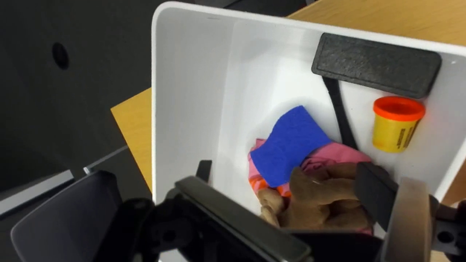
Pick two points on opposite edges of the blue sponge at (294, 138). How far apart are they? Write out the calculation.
True size ~ 11.2 cm
Endpoints: (259, 172), (314, 121)
Apparent size = sqrt((314 - 259)**2 + (172 - 121)**2) = 75 px
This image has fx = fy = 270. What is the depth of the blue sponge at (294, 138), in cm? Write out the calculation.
Depth = focal length * true size / apparent size = 270 * 11.2 / 75 = 40.3 cm
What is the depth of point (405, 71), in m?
0.293
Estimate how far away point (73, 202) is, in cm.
77.7
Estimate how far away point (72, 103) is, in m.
2.213
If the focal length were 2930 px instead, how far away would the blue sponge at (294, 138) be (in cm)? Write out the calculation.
Depth = focal length * true size / apparent size = 2930 * 11.2 / 75 = 437.5 cm
